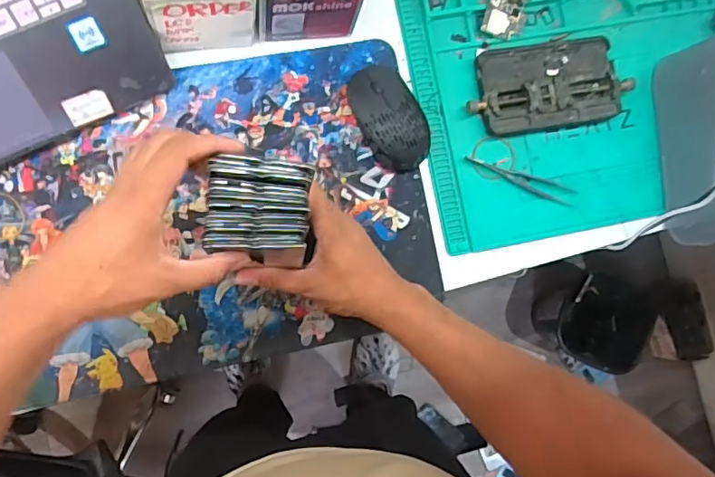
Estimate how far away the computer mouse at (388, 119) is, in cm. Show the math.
Edges: (364, 67), (415, 170)
Actual size across the line of sight ≈ 11.6 cm
Size in pixels = √((415 − 364)² + (170 − 67)²) = 115 px
Focal length ≈ 530 px
Depth = focal length × actual size / size in pixels = 530 × 11.6 / 115 = 53.5 cm
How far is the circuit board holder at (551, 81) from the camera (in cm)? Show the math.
Edges: (468, 105), (633, 81)
Actual size across the line of sight ≈ 17.7 cm
Size in pixels = √((633 − 468)² + (105 − 81)²) = 167 px
Depth = focal length × actual size / size in pixels = 530 × 17.7 / 167 = 56.2 cm
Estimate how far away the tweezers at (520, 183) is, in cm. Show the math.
Edges: (465, 160), (575, 192)
Actual size across the line of sight ≈ 12.2 cm
Size in pixels = √((575 − 465)² + (192 − 160)²) = 115 px
Depth = focal length × actual size / size in pixels = 530 × 12.2 / 115 = 56.2 cm
